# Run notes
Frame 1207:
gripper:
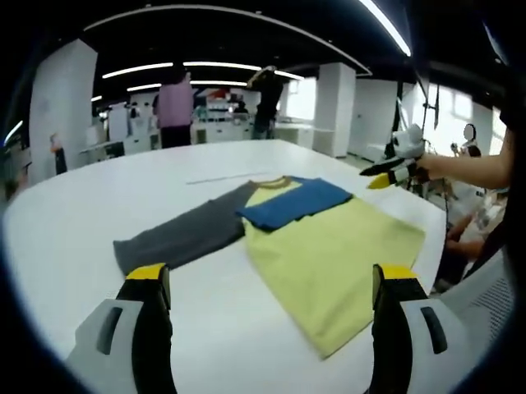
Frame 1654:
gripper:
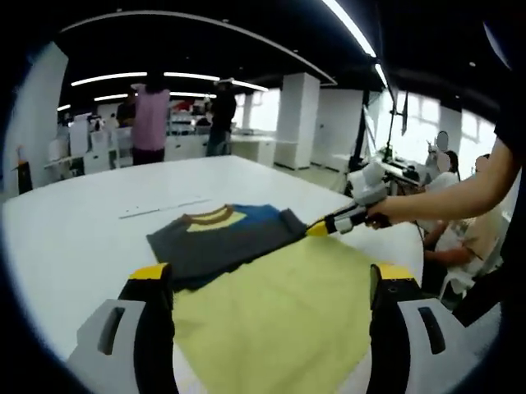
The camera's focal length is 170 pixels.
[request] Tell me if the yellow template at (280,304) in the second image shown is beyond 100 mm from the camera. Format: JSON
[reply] {"result": true}
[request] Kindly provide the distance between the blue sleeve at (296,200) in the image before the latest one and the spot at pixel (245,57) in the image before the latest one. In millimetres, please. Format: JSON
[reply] {"result_mm": 5306}
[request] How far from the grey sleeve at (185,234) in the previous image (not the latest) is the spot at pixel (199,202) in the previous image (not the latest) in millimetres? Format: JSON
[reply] {"result_mm": 121}
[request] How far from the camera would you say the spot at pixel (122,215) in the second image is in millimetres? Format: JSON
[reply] {"result_mm": 333}
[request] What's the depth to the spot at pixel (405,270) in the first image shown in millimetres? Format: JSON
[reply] {"result_mm": 76}
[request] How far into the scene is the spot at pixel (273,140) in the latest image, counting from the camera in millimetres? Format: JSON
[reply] {"result_mm": 3287}
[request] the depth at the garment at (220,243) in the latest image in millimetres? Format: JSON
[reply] {"result_mm": 309}
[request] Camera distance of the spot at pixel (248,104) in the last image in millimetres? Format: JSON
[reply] {"result_mm": 5641}
